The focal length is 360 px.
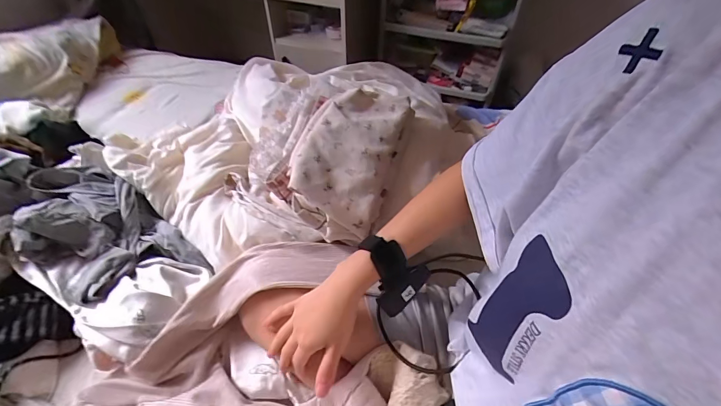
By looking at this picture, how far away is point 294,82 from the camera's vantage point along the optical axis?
0.798 metres

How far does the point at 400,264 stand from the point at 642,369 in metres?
0.268

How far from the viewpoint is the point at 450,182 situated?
0.437 m

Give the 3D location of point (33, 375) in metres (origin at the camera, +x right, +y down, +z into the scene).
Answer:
(-0.467, 0.247, 0.515)

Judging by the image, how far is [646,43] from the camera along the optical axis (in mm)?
194

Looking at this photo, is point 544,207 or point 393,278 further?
point 393,278

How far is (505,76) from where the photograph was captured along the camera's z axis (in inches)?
57.01

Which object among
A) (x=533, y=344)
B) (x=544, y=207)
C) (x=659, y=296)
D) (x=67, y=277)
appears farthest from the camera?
(x=67, y=277)

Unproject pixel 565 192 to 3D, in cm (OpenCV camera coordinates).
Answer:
(12.9, -0.6, 22.7)

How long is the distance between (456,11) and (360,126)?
1.107 m

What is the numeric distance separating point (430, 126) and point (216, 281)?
484mm

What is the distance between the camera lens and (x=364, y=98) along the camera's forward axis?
64.9 cm

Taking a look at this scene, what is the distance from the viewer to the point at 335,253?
0.540m

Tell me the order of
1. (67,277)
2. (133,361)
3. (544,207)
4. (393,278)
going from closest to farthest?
(544,207)
(393,278)
(133,361)
(67,277)

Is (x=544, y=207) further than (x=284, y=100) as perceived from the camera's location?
No

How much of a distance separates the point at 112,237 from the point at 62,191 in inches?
4.85

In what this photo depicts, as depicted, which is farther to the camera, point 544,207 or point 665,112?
point 544,207

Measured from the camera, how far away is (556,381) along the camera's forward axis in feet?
0.670

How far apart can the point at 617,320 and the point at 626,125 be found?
0.341ft

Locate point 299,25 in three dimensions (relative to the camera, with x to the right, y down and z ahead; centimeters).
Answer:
(-30.1, -87.3, 177.1)

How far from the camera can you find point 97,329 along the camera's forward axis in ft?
1.621

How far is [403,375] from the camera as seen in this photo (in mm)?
420

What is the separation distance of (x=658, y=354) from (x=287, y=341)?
0.377 metres
